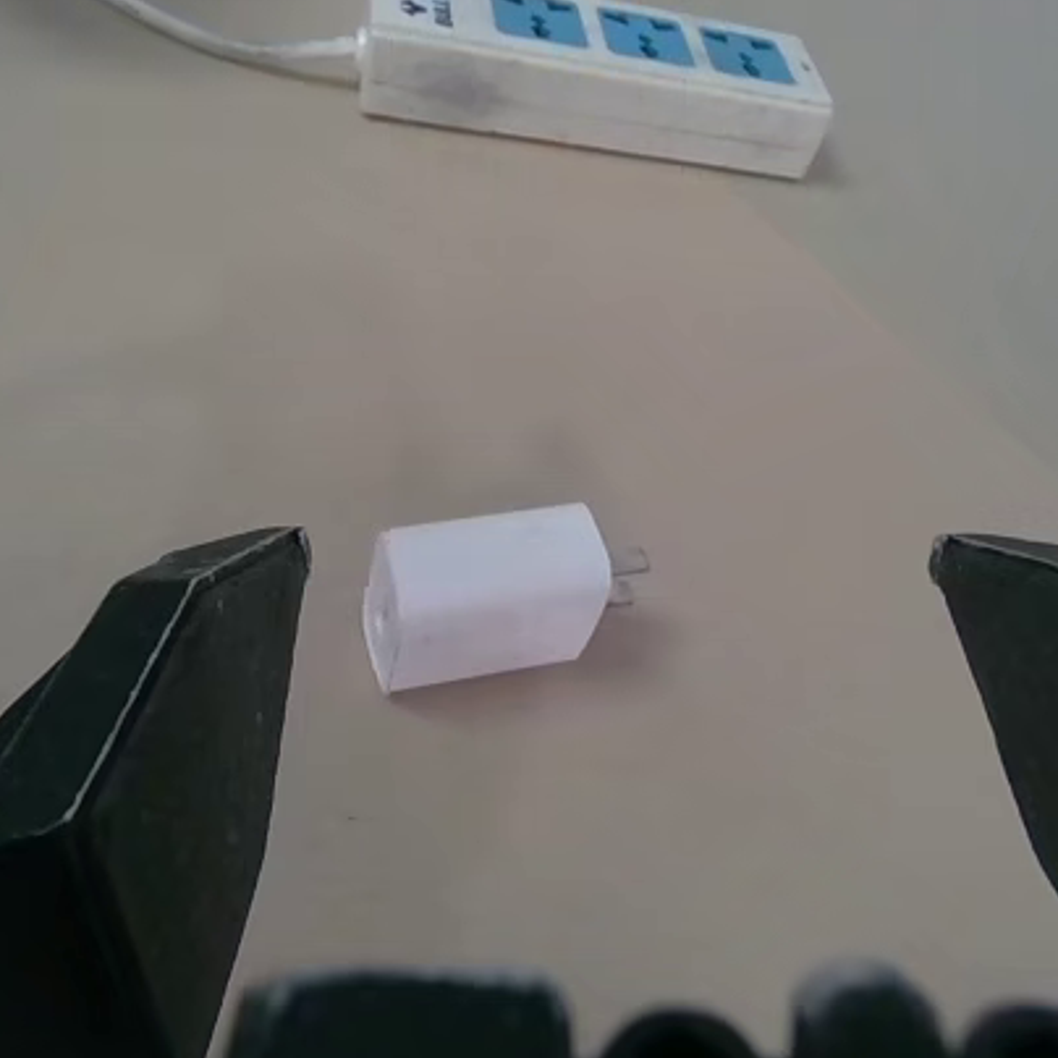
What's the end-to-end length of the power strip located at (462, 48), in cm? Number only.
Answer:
17.0
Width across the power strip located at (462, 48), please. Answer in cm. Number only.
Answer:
5.5
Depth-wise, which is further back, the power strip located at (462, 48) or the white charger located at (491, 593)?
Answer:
power strip
